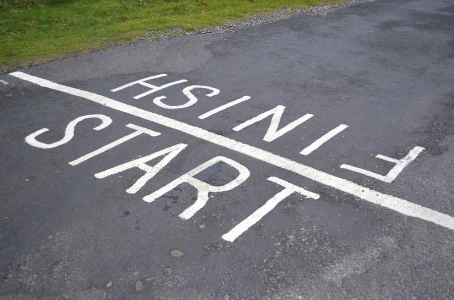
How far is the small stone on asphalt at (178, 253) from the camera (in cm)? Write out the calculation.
Opposite edges: (169, 252), (185, 254)
Real span ~ 15.3 cm
Apparent span = sqrt((185 - 169)**2 + (254 - 252)**2) = 16 px
Focal length ~ 450 px
Distance from the camera = focal length * real span / apparent span = 450 * 15.3 / 16 = 430.3 cm
